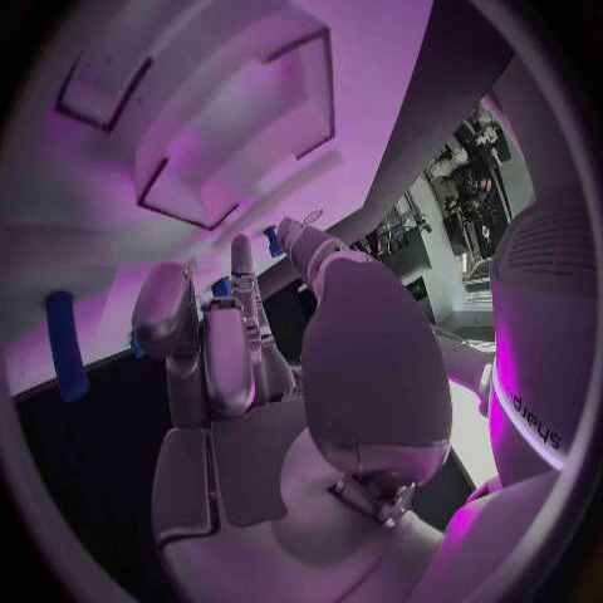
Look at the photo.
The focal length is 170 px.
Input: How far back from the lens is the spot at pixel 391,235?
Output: It's roughly 1.370 m from the lens.
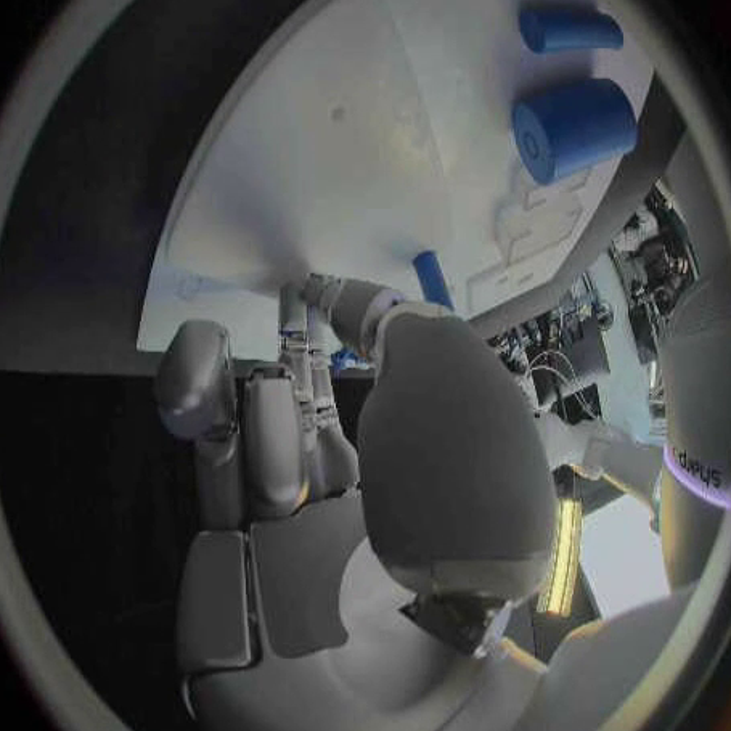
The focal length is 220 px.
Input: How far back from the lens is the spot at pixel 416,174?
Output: It's roughly 0.085 m from the lens.
